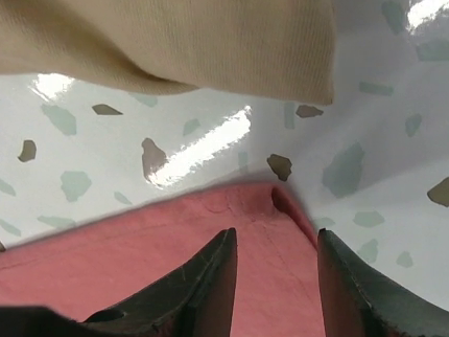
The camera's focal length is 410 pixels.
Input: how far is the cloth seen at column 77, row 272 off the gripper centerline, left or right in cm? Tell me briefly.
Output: Around 10.4 centimeters to the left.
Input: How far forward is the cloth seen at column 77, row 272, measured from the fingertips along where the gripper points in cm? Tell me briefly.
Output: 2.1 centimeters or so.
